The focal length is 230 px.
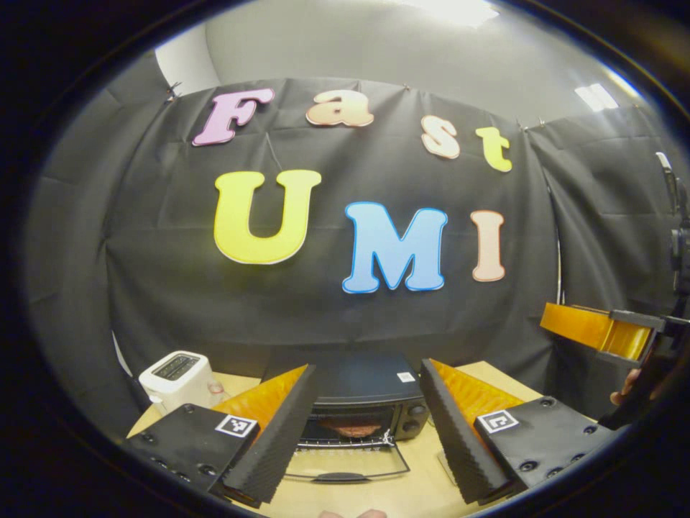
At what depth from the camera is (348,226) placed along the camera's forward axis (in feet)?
2.417

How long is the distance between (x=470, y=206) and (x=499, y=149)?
1.365ft

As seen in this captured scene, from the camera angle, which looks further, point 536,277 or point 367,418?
point 536,277

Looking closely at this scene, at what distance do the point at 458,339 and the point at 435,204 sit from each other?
0.591m

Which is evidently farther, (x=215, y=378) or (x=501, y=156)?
(x=501, y=156)

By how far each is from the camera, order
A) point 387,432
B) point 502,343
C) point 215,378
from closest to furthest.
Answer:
point 387,432 → point 215,378 → point 502,343

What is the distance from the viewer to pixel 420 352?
0.742m

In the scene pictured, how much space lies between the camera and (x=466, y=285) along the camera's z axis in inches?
30.65

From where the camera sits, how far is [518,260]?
80.7 centimetres

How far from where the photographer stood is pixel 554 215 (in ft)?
2.652

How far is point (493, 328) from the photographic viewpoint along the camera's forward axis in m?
0.782

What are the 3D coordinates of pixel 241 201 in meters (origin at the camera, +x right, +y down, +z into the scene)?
(-0.341, -0.213, 0.684)

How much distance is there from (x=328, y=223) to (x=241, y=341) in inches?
20.91

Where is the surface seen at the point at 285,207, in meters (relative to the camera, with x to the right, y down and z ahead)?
(-0.192, -0.187, 0.706)

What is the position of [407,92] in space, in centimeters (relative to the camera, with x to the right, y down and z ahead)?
(24.6, -82.5, 72.2)

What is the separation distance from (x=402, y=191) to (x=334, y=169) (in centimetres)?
25.1

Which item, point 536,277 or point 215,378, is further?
point 536,277

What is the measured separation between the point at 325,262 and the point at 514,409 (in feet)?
2.240

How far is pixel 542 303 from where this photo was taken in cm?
79.2

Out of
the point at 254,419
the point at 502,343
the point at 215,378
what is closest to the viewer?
the point at 254,419

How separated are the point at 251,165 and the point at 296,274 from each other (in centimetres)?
45.7

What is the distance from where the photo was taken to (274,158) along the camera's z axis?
706mm

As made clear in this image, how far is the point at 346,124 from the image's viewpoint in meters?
0.725
